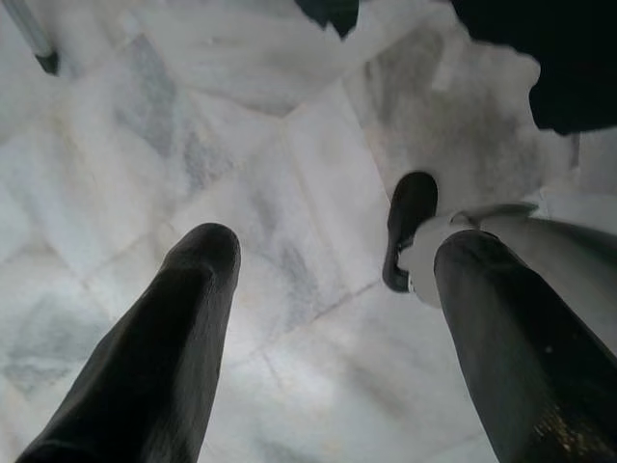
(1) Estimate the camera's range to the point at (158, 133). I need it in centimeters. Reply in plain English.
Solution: From the viewpoint of this photo, the point at (158, 133) is 62.7 cm away.
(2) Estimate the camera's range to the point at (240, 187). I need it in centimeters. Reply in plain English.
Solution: From the viewpoint of this photo, the point at (240, 187) is 63.2 cm away.
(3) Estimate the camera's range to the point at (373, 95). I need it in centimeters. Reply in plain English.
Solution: From the viewpoint of this photo, the point at (373, 95) is 59.4 cm away.
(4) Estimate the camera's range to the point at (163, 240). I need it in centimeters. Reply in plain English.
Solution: From the viewpoint of this photo, the point at (163, 240) is 65.7 cm away.
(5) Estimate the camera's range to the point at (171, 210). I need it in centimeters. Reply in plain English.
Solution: From the viewpoint of this photo, the point at (171, 210) is 64.7 cm away.
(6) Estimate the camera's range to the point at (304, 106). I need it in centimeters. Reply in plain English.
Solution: From the viewpoint of this photo, the point at (304, 106) is 60.4 cm away.
